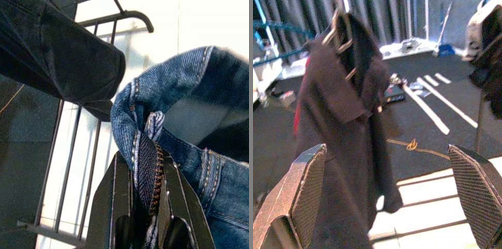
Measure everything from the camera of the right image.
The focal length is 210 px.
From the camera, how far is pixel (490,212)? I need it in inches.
I'd estimate 3.0 inches.

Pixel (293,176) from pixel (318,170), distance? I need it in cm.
That's roughly 1.5 centimeters.

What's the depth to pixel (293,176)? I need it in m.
The camera is 0.082 meters from pixel (293,176).

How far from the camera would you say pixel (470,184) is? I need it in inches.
Estimated at 3.6 inches.

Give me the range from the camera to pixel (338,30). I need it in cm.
The camera is 31.5 centimeters from pixel (338,30).

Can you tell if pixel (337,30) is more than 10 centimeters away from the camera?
Yes.

